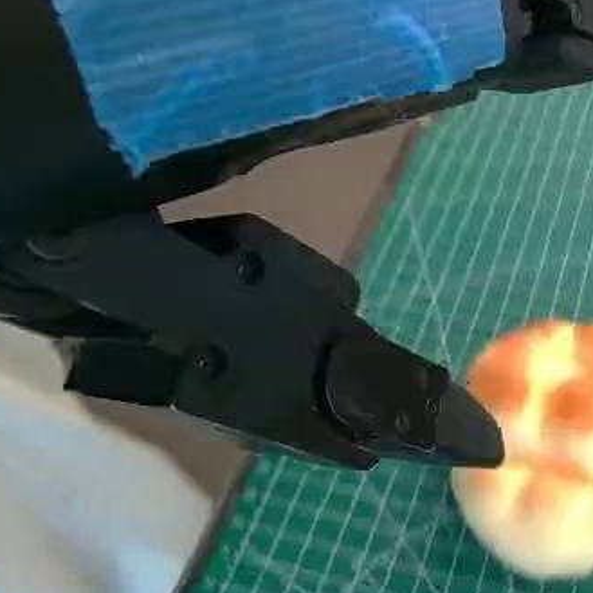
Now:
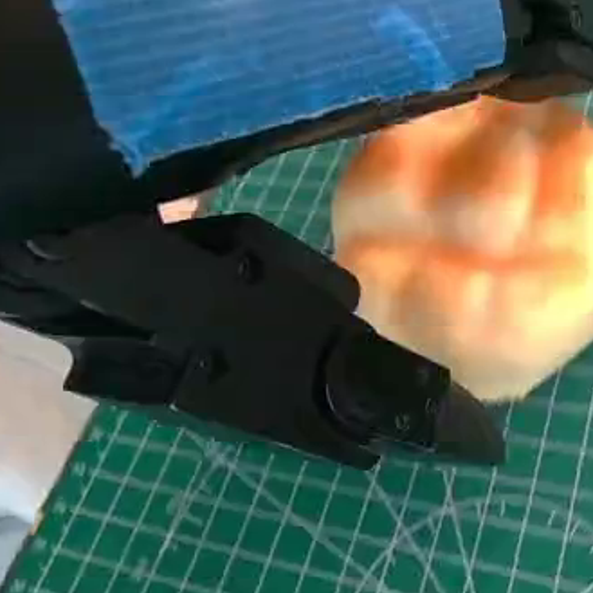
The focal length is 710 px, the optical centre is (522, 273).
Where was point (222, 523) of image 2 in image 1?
out of view
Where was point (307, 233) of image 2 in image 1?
hidden
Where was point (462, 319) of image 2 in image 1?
[568, 523]
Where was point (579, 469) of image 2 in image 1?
out of view
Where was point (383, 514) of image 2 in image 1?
out of view
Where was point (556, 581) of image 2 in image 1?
out of view
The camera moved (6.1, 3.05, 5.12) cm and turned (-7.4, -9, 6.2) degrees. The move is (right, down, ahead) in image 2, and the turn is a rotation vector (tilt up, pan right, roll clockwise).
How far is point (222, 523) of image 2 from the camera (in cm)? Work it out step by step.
Same point in image 1: out of view, so can't triangulate
Depth ≈ 16.6 cm
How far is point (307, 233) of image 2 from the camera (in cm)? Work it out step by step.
Same point in image 1: hidden, so can't triangulate
Depth ≈ 20.6 cm
